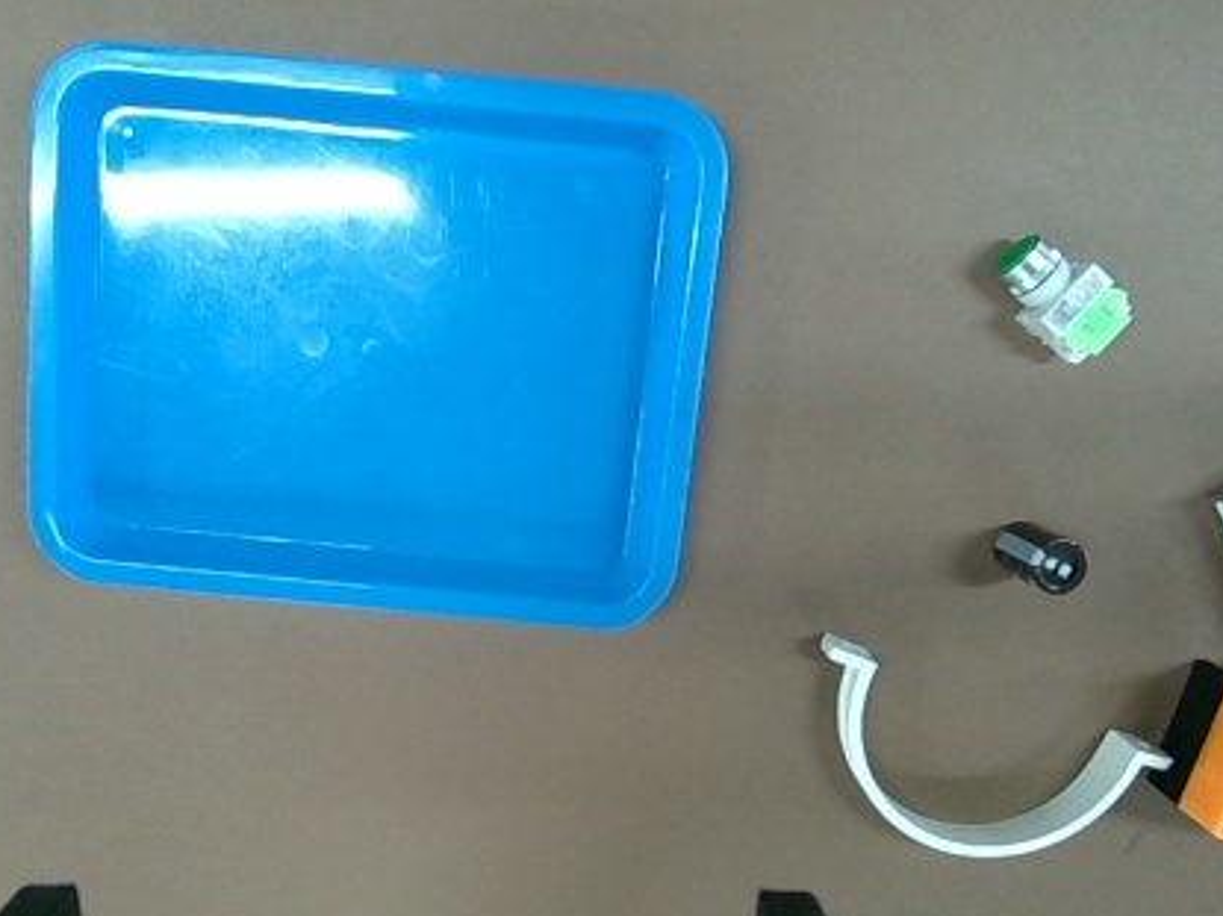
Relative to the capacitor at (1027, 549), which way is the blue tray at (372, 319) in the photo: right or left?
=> Left
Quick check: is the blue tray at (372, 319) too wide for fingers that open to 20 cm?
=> Yes
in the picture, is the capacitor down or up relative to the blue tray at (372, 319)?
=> Down
